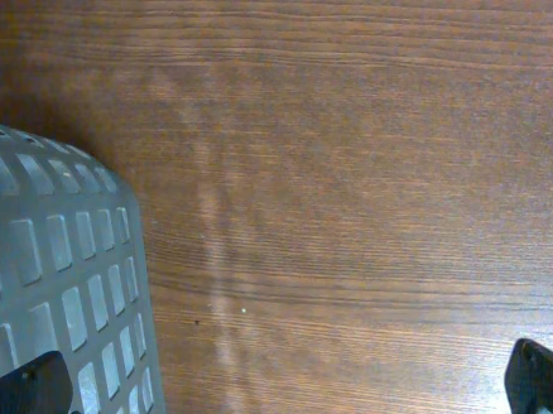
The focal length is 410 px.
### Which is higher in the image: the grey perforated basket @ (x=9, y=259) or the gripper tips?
the grey perforated basket @ (x=9, y=259)

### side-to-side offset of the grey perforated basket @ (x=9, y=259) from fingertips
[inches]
3.9 left

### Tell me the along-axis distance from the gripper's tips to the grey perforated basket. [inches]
2.4

